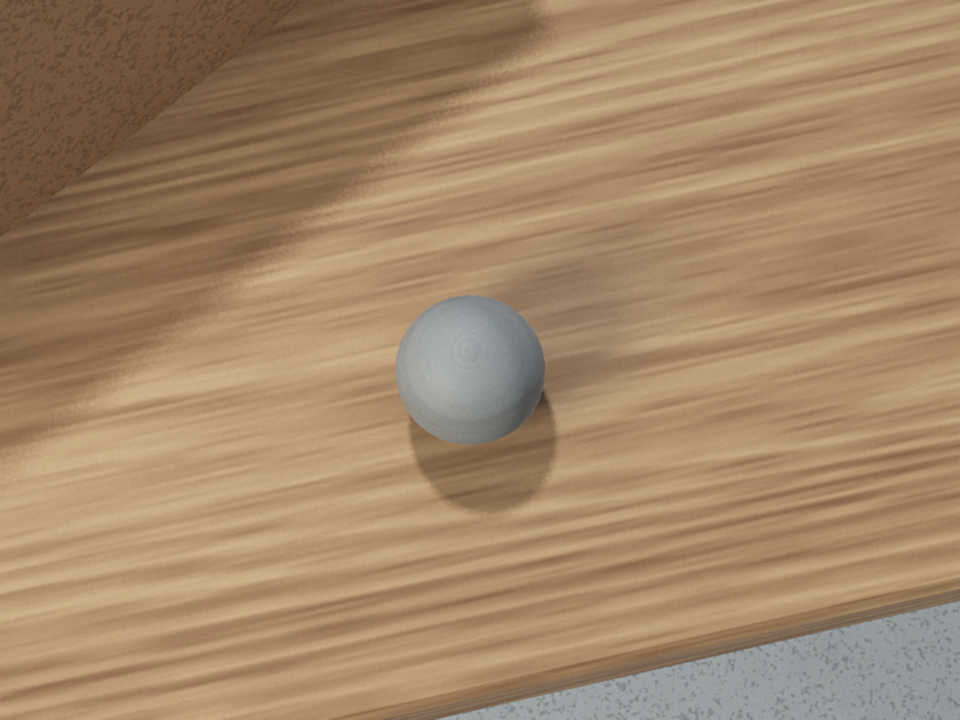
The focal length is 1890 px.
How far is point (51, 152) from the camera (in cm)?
36.9
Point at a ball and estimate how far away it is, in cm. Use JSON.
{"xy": [470, 370], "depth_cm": 34.5}
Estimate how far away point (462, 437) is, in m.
0.353
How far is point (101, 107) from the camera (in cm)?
36.9
